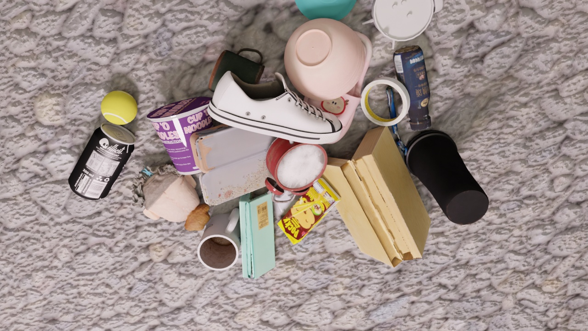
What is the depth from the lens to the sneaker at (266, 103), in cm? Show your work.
Opposite edges: (213, 93), (342, 125)
True span across the view ~ 23.0 cm
Span in pixels = sqrt((342 - 213)**2 + (125 - 93)**2) = 133 px
Focal length ~ 420 px
Distance = focal length * true span / span in pixels = 420 * 23.0 / 133 = 72.6 cm
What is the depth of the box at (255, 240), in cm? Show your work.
Opposite edges: (249, 193), (253, 278)
True span across the view ~ 18.2 cm
Span in pixels = sqrt((253 - 249)**2 + (278 - 193)**2) = 85 px
Distance = focal length * true span / span in pixels = 420 * 18.2 / 85 = 89.9 cm
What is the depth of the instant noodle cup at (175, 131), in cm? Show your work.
Opposite edges: (183, 99), (184, 175)
True span across the view ~ 14.4 cm
Span in pixels = sqrt((184 - 183)**2 + (175 - 99)**2) = 76 px
Distance = focal length * true span / span in pixels = 420 * 14.4 / 76 = 79.6 cm
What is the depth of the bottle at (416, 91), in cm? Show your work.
Opposite edges: (406, 46), (421, 130)
True span across the view ~ 16.5 cm
Span in pixels = sqrt((421 - 406)**2 + (130 - 46)**2) = 85 px
Distance = focal length * true span / span in pixels = 420 * 16.5 / 85 = 81.5 cm
